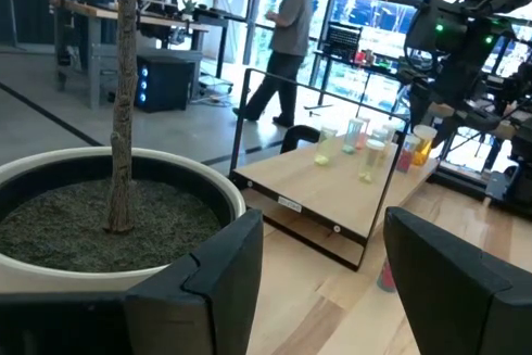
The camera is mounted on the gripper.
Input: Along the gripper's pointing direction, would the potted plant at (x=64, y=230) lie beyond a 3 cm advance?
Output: Yes
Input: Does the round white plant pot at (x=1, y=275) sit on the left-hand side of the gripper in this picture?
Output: Yes
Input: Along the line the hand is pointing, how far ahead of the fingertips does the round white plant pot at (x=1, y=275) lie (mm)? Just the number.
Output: 11
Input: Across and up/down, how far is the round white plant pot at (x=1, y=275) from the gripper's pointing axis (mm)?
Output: 118 left; 28 down
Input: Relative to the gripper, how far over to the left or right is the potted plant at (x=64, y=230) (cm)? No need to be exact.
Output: 12 left
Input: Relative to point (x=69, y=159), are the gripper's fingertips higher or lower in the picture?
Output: Lower
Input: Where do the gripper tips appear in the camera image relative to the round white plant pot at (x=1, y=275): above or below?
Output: Above
